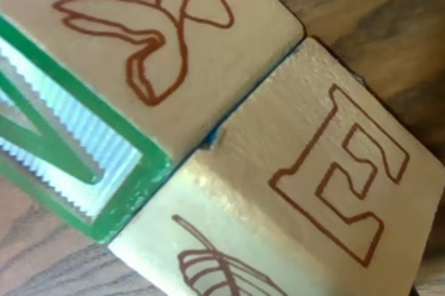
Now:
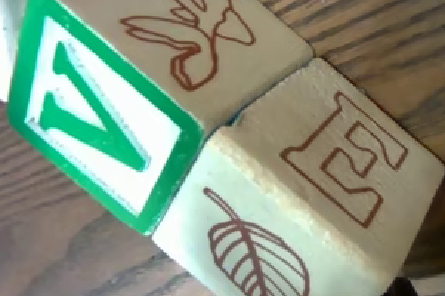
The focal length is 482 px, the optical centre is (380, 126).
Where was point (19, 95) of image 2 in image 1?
moved
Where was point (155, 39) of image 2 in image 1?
moved
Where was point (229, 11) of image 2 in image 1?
moved
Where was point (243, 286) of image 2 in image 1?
moved
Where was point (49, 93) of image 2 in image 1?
moved
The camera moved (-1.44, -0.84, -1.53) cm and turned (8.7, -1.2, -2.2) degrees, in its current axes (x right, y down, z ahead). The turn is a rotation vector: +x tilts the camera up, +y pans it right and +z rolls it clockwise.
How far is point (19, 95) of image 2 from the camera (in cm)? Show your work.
In image 1: it moved, so can't triangulate
Depth by eye: about 7.1 cm
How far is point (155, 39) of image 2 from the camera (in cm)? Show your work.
In image 1: it moved, so can't triangulate
Depth by eye: about 6.6 cm
